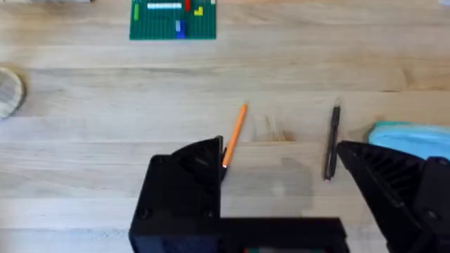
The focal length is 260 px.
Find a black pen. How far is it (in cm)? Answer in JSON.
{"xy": [330, 169], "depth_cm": 42.4}
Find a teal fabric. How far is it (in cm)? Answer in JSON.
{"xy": [420, 140], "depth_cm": 35.7}
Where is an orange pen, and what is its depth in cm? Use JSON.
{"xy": [241, 118], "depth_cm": 44.9}
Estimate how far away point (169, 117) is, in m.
0.45
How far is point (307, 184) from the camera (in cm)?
42.4
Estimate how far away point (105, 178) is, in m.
0.42
